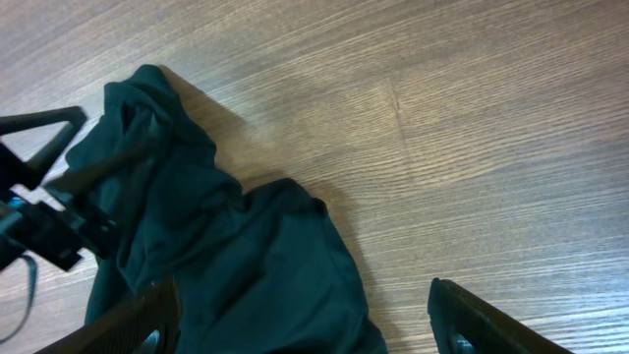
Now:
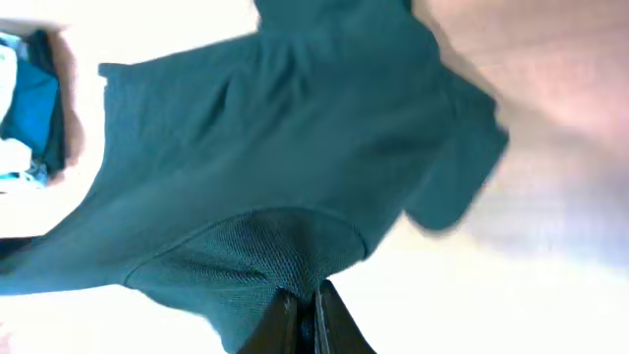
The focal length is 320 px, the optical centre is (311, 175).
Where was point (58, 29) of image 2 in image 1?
out of view
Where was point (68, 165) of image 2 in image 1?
out of view
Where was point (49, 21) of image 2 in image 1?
out of view
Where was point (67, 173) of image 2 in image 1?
out of view
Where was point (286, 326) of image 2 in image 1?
on the gripper
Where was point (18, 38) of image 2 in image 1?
out of view
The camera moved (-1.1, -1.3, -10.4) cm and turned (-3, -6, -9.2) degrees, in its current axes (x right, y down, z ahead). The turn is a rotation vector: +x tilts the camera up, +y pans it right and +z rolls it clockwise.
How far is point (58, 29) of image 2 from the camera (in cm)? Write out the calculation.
In image 1: out of view, so can't triangulate
Estimated depth ≈ 59.5 cm
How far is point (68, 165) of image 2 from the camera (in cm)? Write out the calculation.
In image 1: out of view, so can't triangulate
Estimated depth ≈ 60.0 cm
